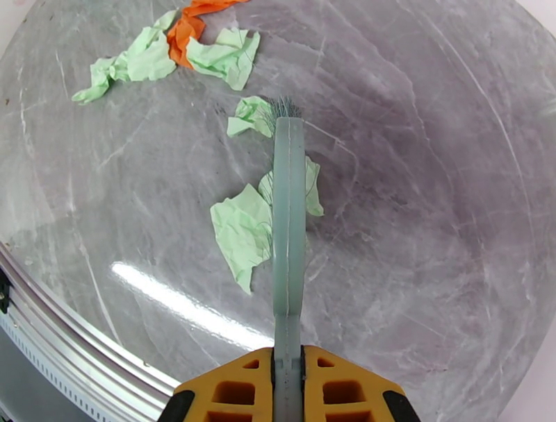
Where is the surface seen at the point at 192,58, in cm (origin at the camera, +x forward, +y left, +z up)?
(24.3, 9.0, 14.7)

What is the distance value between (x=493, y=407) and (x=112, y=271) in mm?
516

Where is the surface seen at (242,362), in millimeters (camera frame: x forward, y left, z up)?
(77, 13, -44)

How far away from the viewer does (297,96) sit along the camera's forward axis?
26.1 cm

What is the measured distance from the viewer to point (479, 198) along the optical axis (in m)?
0.253

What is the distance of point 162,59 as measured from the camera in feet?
0.851

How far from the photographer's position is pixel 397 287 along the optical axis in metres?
0.254

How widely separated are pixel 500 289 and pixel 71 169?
1.670 feet

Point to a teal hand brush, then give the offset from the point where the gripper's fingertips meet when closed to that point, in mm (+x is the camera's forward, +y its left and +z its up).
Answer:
(289,208), offset (-9, 1, 50)

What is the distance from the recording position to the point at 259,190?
25.1cm

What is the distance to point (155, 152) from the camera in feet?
0.866

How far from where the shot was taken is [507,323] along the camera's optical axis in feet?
0.811

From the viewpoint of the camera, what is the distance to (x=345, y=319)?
25.5 cm

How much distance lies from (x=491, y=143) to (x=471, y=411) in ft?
1.105

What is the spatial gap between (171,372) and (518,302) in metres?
0.407
